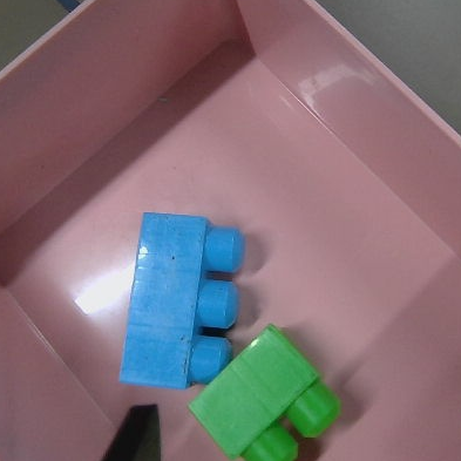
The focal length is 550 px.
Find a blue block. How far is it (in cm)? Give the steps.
Position in the image: (177, 300)
Endpoints: (172, 388), (196, 217)
Apparent span = √((196 - 172)² + (388 - 217)²) = 173 px
True span ≈ 9.4 cm
Distance from the camera = focal length · true span / apparent span = 550 · 9.4 / 173 = 29.9 cm
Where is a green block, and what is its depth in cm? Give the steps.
Position in the image: (268, 382)
Endpoints: (222, 449), (310, 364)
Apparent span = √((310 - 222)² + (449 - 364)²) = 122 px
True span ≈ 6.4 cm
Distance from the camera = focal length · true span / apparent span = 550 · 6.4 / 122 = 28.9 cm
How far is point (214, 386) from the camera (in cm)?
29.3
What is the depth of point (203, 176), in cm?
35.1
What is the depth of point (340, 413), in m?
0.318
